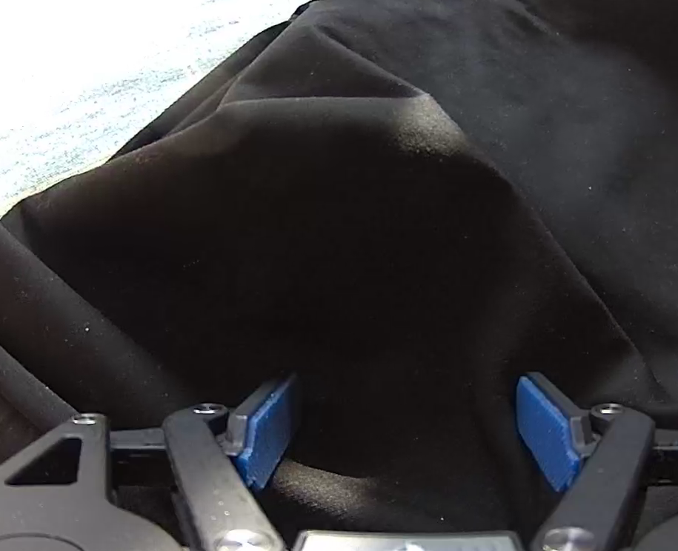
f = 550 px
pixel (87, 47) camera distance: 29 cm
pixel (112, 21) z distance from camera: 31 cm
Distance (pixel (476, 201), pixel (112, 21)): 28 cm
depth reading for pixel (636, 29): 26 cm
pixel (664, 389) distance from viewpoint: 15 cm
